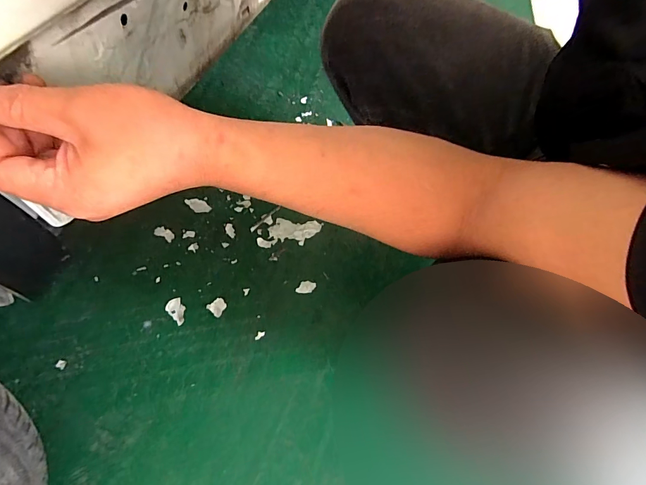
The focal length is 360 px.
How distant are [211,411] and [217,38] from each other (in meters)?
0.547

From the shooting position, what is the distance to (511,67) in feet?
1.336

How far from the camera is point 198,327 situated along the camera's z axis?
2.063 ft

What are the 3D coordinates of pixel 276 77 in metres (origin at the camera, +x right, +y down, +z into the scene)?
(-0.122, -0.431, 0.932)

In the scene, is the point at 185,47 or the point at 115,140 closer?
the point at 115,140

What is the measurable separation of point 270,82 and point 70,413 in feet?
2.678

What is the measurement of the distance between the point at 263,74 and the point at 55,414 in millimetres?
847

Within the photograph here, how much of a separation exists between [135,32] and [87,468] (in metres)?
0.590

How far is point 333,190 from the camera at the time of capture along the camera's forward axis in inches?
10.28

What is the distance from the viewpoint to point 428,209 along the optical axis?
0.281 metres

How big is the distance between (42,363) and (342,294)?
20.36 inches

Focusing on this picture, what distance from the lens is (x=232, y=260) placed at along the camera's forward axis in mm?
688

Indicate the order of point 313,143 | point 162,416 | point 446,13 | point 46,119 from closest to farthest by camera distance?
point 46,119
point 313,143
point 446,13
point 162,416

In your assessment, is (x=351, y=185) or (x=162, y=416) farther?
(x=162, y=416)

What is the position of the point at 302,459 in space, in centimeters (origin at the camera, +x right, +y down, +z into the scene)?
(-3.1, 32.9, 54.1)

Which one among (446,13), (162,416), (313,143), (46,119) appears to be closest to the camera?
(46,119)

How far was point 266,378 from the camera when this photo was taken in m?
0.594

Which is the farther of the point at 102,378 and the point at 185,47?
the point at 102,378

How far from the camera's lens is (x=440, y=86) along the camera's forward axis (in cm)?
40.0

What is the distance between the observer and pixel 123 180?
8.28 inches

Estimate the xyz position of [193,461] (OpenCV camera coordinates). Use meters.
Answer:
(-0.194, 0.326, 0.532)

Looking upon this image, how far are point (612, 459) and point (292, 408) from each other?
61.6 centimetres

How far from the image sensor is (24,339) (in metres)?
0.606
